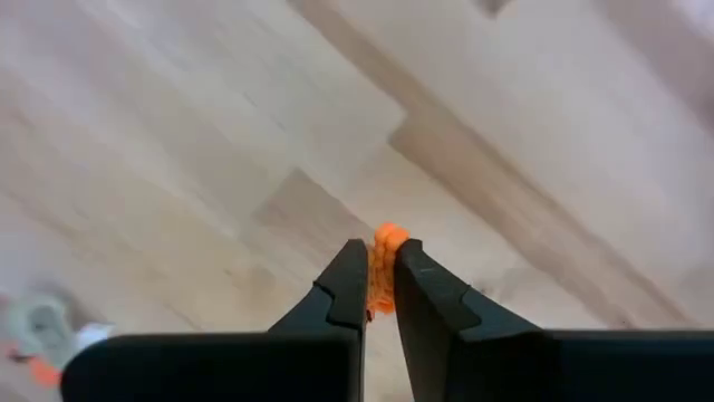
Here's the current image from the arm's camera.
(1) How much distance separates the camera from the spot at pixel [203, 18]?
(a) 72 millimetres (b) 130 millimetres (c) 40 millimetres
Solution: b
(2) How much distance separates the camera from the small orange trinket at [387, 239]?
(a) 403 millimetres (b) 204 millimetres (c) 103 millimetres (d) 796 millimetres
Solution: c
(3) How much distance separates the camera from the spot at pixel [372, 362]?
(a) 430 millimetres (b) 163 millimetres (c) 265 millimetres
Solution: b
